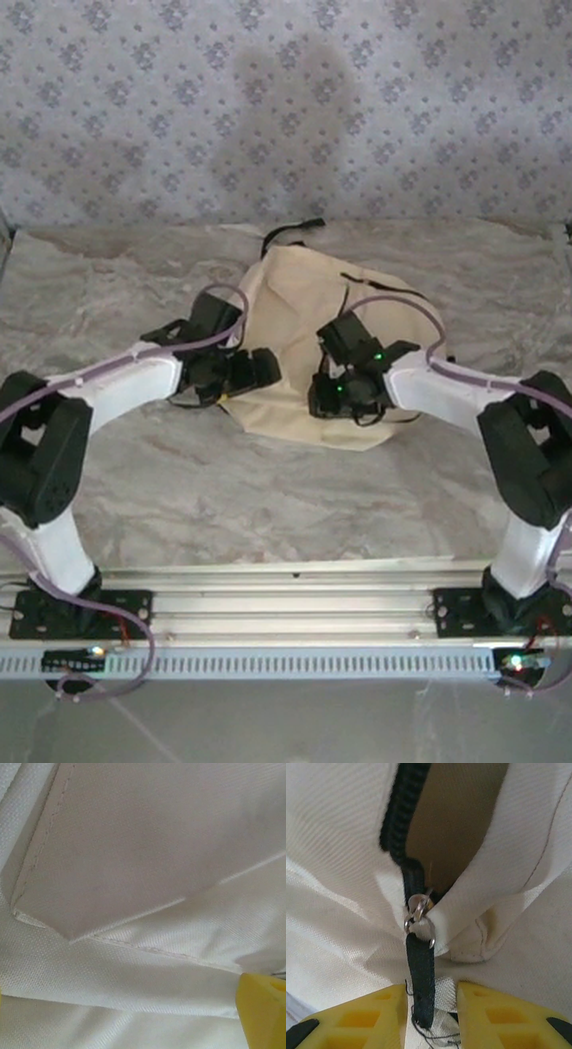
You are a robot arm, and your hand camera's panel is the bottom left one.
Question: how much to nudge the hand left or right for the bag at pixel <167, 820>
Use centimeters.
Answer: 1.8 to the right

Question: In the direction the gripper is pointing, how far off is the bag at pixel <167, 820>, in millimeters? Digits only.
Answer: 34

